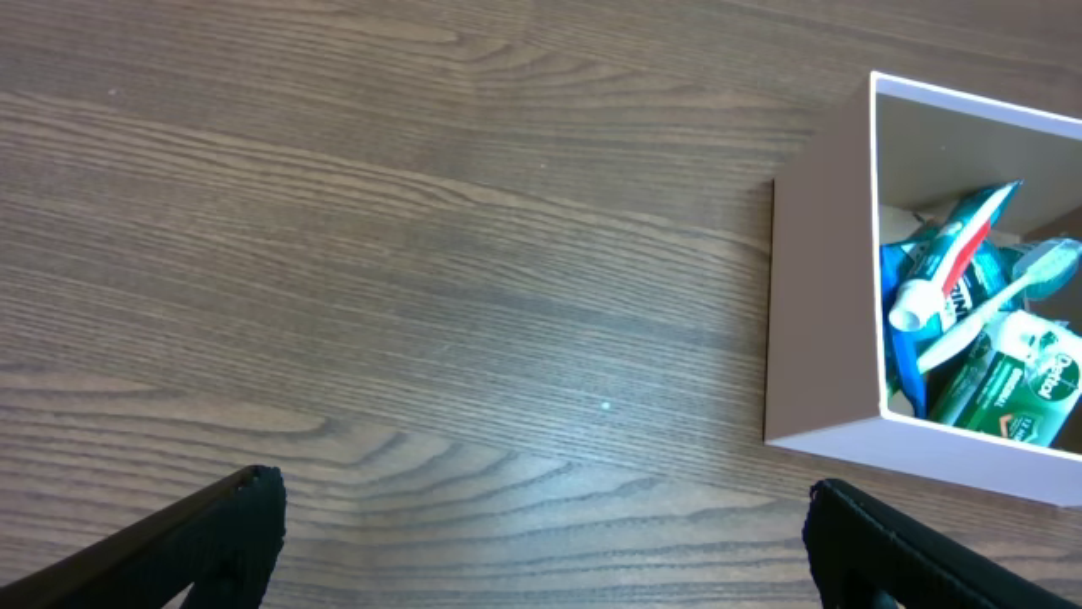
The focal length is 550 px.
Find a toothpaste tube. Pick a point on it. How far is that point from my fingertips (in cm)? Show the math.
Where the fingertips would meet: pixel (537, 500), depth ≈ 9.5 cm
Toothpaste tube: pixel (934, 278), depth ≈ 28.4 cm
Ahead = object depth - fingertip depth = 28.4 - 9.5 = 18.9 cm
Right of the fingertips ≈ 20.6 cm
Down from the fingertips ≈ -4.8 cm
Straight-line distance = sqrt(ahead^2 + right^2 + down^2) = sqrt(18.9^2 + 20.6^2 + (-4.8)^2) = 28.4 cm
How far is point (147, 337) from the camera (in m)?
0.299
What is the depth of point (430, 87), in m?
0.375
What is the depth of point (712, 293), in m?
0.346
